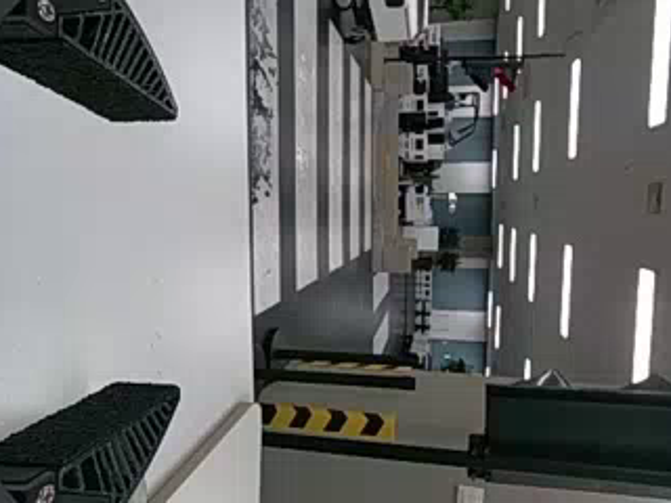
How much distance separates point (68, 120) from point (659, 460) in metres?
1.698

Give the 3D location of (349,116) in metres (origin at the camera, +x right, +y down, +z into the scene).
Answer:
(0.145, -1.438, 4.828)

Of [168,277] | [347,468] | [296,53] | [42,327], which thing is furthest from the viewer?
[296,53]

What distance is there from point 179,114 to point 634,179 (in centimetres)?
455.6

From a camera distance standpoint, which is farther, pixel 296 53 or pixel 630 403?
pixel 296 53

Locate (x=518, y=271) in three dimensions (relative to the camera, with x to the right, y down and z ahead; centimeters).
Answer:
(389.0, 42.2, 955.3)

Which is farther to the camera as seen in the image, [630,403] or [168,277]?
[630,403]

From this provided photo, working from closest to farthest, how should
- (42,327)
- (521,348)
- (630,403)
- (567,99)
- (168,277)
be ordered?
(42,327) < (168,277) < (630,403) < (567,99) < (521,348)

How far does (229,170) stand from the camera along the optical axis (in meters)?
0.567

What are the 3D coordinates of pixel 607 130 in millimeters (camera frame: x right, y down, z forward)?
(2859, -1272, 4690)

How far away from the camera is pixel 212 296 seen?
1.755 feet

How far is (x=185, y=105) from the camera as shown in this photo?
1.547 feet

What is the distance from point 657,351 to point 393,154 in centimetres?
492.7

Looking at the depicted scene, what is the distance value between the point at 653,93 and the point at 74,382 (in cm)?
447.7

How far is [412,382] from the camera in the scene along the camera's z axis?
223.6 cm

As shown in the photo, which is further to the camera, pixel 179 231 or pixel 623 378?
pixel 623 378

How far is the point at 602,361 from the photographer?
4605 mm

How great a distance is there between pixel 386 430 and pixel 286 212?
4.839 ft

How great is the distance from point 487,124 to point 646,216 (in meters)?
8.467

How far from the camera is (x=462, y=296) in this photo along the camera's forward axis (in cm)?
1199.5

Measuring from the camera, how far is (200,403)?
0.510 m

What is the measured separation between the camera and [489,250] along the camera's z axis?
1177.9 cm

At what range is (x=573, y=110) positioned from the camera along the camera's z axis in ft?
19.042
